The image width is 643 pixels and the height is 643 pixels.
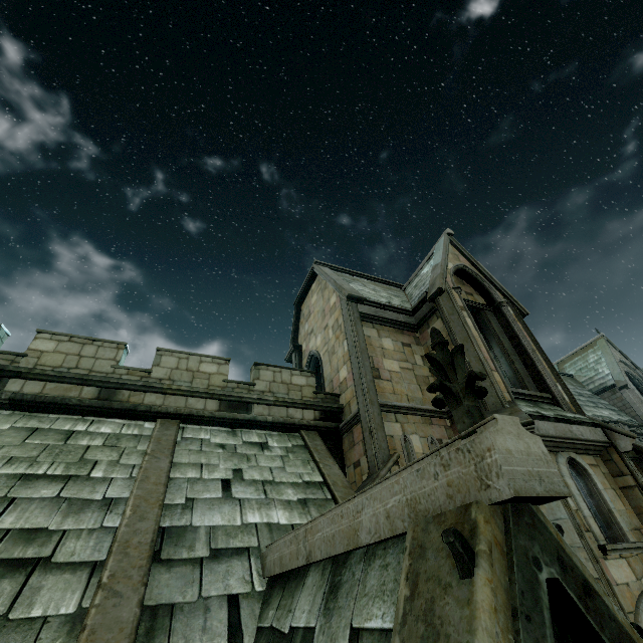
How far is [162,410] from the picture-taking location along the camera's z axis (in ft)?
28.8

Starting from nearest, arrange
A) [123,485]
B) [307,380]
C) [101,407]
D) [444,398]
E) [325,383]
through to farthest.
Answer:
[444,398] → [123,485] → [101,407] → [307,380] → [325,383]

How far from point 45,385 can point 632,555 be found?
1450cm

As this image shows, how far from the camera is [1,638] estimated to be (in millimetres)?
3535

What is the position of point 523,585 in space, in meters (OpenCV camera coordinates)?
(0.96, 1.24, 1.52)

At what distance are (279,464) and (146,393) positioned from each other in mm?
4205

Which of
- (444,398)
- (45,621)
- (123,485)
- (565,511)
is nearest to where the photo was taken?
(444,398)

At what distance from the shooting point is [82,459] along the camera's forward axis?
6594mm

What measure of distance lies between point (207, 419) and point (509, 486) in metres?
8.82

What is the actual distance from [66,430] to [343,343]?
8.32 metres

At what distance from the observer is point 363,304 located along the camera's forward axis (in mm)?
11992

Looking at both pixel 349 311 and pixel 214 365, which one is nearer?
pixel 214 365

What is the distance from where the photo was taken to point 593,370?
94.3 feet

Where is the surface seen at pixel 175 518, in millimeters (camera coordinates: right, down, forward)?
(-2588, 3495, 5691)

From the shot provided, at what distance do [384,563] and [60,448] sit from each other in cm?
742

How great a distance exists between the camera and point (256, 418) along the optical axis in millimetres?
9664

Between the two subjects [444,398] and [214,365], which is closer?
[444,398]

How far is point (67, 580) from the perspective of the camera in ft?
14.0

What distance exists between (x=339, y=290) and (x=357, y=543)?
33.2 feet

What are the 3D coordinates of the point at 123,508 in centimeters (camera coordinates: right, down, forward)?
(-348, 329, 564)

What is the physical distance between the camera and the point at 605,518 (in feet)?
25.8

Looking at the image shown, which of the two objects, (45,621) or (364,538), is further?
(45,621)

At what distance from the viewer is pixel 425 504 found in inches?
86.4
